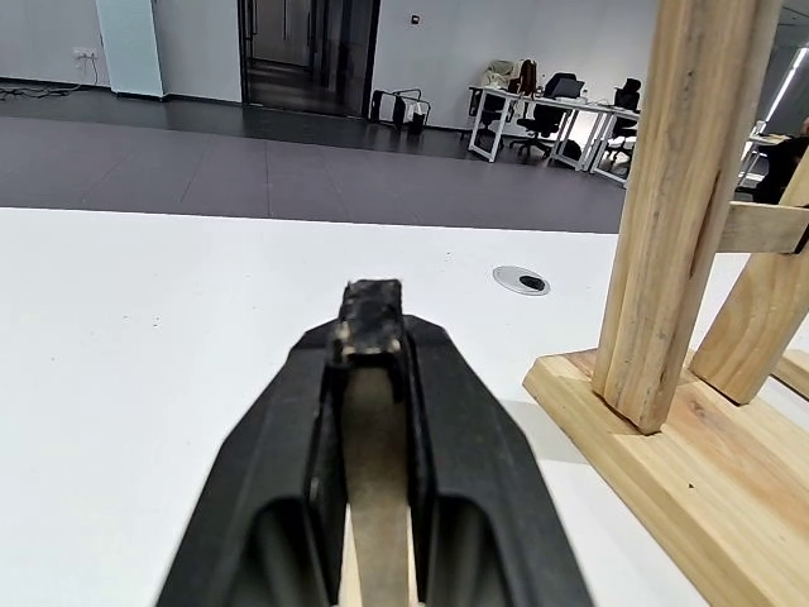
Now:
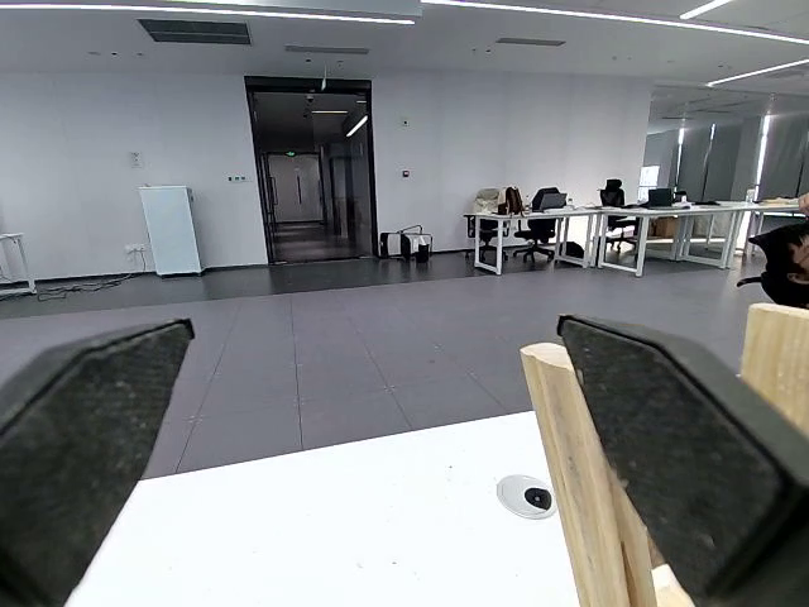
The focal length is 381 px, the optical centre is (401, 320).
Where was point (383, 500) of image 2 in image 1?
[382, 261]
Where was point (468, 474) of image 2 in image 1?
[466, 260]
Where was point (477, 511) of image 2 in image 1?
[473, 282]
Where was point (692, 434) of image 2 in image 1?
on the gripper
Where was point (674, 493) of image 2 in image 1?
on the gripper
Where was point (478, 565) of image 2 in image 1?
[473, 312]
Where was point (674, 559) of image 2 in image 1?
on the gripper
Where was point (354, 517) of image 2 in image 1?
[353, 266]
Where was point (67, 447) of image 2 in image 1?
on the gripper
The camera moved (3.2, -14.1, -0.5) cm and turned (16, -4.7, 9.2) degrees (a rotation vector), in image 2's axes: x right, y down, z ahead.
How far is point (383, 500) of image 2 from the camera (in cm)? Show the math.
Same point in image 1: (382, 261)
Lens distortion: small
With the camera's turn undone = (382, 261) rotated by (-16, 4.7, -9.2) degrees = (413, 369)
Shift in y = 369 - 500 = -131 px
Pixels from centre = 369 - 320 = 49 px
Depth = (focal length × move down - pixels from centre × move ahead) / shift = (381 × (-14.1) - 49 × (-0.5)) / (-131) = (-5372.1 - (-24.5)) / (-131) = -5347.6 / (-131) = 40.8 cm
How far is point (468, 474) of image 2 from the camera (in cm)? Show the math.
Same point in image 1: (466, 260)
Lens distortion: small
With the camera's turn undone = (466, 260) rotated by (-16, 4.7, -9.2) degrees = (496, 354)
Shift in y = 354 - 474 = -120 px
Pixels from centre = 354 - 320 = 34 px
Depth = (focal length × move down - pixels from centre × move ahead) / shift = (381 × (-14.1) - 34 × (-0.5)) / (-120) = (-5372.1 - (-17)) / (-120) = -5355.1 / (-120) = 44.6 cm
